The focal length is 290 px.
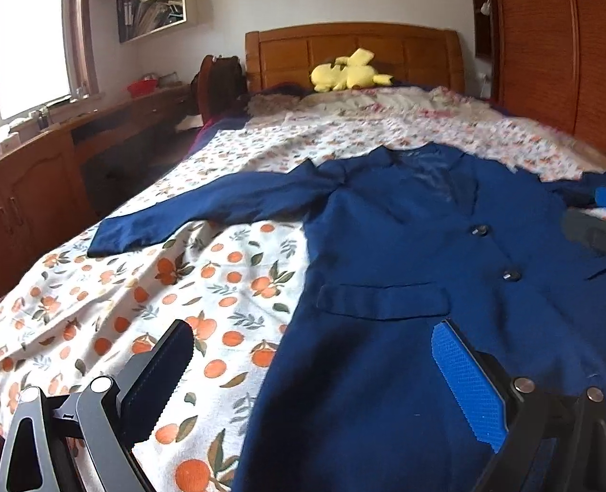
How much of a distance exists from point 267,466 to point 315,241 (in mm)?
277

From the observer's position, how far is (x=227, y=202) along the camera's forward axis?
0.48 m

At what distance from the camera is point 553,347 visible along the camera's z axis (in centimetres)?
17.3

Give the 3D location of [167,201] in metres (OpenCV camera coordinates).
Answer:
(-0.276, -0.090, 0.548)

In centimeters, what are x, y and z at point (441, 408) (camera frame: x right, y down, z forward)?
(9.8, 11.7, 16.8)

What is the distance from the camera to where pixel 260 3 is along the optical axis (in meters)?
1.50

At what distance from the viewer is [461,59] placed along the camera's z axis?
60.11 inches

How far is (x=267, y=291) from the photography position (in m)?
0.34

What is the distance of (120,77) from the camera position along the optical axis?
1509mm

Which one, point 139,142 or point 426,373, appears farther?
point 139,142

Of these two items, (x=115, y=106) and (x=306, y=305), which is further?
(x=115, y=106)

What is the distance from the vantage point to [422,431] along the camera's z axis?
0.15 metres

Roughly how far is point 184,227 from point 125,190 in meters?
1.05

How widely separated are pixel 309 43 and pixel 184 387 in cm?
201.2

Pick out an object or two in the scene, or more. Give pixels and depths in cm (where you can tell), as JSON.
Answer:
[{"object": "yellow plush toy", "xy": [350, 72], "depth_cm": 151.6}, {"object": "wooden headboard", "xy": [351, 44], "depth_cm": 157.4}, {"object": "louvred wardrobe", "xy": [601, 53]}, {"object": "orange-print sheet", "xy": [124, 300], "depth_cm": 29.6}, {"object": "navy blue blazer", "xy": [401, 281], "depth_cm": 30.3}]

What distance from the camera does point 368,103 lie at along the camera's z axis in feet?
4.56

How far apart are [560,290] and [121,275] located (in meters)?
0.58

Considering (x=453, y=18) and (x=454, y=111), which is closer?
(x=454, y=111)
